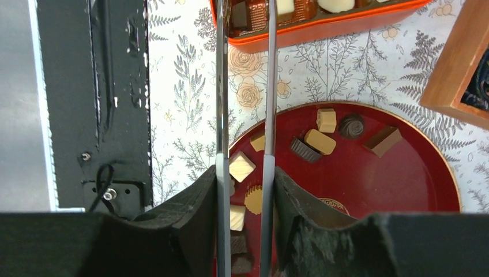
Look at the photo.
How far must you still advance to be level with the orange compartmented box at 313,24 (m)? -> 0.130 metres
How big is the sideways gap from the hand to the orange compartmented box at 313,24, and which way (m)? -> 0.057 metres right
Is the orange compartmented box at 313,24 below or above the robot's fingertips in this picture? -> above
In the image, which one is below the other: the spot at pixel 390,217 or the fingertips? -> the spot at pixel 390,217
